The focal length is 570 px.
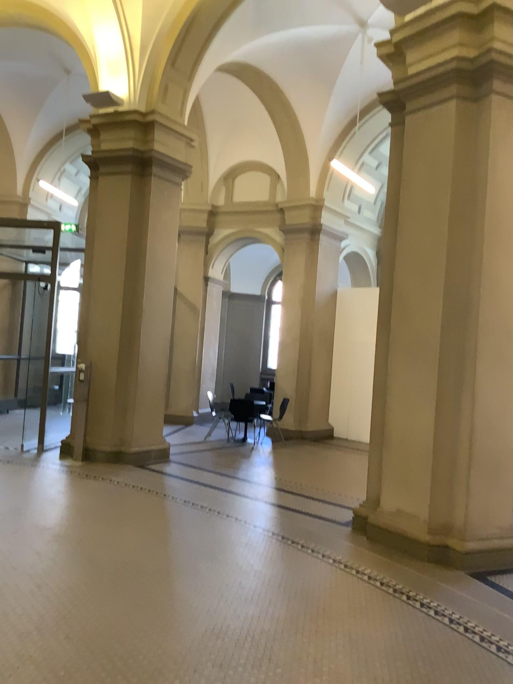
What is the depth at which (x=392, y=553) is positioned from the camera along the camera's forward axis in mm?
4777

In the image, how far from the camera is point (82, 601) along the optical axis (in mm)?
3479

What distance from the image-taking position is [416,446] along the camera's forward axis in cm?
494

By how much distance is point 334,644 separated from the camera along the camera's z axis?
10.5ft

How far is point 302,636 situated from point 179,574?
3.55 ft

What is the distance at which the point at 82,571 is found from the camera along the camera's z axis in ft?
12.8

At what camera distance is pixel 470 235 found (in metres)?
4.82

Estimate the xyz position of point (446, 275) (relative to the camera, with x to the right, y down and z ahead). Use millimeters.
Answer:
(1650, -513, 4922)

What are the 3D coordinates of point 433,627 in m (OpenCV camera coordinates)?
(1.09, 1.81, 3.50)

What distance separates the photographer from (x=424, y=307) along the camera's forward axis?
500cm

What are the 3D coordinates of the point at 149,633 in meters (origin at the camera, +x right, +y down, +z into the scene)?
(-0.59, 1.65, 3.15)

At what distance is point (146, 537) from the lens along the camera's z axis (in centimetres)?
468

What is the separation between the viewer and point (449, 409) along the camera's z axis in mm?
4820

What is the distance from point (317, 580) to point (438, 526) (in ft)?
4.35
